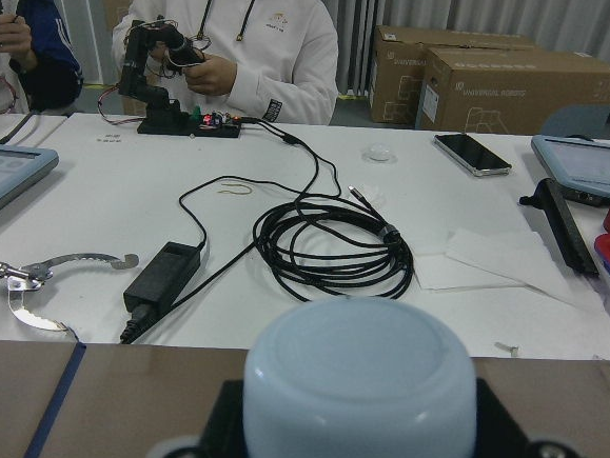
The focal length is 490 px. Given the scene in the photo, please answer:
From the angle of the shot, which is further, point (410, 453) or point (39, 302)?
point (39, 302)

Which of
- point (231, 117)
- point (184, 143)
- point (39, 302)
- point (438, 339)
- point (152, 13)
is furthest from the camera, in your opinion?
point (152, 13)

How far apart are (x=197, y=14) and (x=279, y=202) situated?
68.5 centimetres

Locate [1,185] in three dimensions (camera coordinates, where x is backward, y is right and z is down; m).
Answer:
(-0.717, -0.439, -0.063)

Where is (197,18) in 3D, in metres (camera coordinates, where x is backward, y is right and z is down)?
(-1.212, -0.265, -0.520)

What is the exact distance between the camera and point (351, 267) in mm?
636

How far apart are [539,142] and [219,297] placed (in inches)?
27.59

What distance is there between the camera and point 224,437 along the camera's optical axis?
0.397 ft

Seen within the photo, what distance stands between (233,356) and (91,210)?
429 millimetres

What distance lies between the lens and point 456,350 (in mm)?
121

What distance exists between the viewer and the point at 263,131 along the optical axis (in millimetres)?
1007

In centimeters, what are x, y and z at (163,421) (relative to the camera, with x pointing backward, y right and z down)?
(-37.8, -10.8, 14.8)

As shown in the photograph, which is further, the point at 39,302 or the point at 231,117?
the point at 231,117

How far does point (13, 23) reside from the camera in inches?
41.32

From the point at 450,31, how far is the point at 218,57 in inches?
90.30

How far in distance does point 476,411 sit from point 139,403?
326 mm

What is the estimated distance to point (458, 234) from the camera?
0.729 meters

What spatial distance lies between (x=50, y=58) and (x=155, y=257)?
0.933 m

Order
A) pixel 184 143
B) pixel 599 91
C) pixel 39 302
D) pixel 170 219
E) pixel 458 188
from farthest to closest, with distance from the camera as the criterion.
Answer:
pixel 599 91 > pixel 184 143 > pixel 458 188 > pixel 170 219 > pixel 39 302

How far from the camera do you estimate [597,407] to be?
1.312ft

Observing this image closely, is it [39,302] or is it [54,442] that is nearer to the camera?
[54,442]

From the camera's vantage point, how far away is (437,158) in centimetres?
93.8

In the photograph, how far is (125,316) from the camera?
56.9 centimetres
